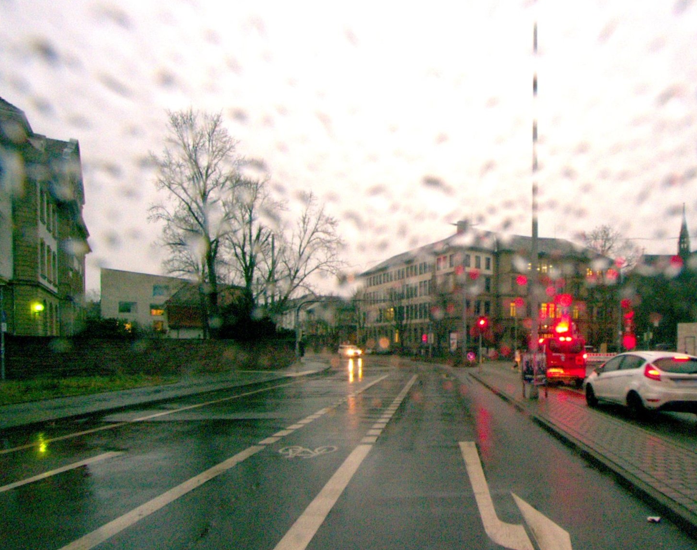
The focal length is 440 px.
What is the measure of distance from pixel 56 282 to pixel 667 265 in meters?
76.4

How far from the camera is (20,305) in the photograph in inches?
1422

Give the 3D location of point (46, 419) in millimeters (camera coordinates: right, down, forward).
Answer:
(-7301, 3691, 12121)

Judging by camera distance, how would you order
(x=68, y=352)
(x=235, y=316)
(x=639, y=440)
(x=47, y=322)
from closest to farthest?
1. (x=639, y=440)
2. (x=68, y=352)
3. (x=235, y=316)
4. (x=47, y=322)

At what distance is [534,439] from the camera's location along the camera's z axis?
274 inches

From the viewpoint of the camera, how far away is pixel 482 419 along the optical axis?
30.9 feet

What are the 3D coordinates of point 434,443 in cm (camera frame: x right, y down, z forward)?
(154, 297, 728)

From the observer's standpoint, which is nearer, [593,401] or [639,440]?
[639,440]

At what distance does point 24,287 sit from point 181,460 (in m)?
35.1

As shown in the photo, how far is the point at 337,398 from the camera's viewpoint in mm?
15217

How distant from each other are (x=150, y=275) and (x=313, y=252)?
56.9 meters

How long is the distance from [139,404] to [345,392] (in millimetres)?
6824

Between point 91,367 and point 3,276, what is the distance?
39.6 feet

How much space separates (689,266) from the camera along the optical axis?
61.8 m

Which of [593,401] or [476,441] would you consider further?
[593,401]

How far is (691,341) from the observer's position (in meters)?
17.7

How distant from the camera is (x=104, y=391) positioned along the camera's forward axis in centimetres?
1778

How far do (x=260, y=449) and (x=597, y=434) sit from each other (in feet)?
19.2

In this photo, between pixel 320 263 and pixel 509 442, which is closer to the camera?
pixel 509 442

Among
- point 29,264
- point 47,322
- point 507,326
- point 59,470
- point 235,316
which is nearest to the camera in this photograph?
point 59,470

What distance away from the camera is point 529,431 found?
25.2 feet

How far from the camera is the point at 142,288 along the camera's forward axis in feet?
287

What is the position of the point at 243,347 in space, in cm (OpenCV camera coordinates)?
(-740, 557, 3461)
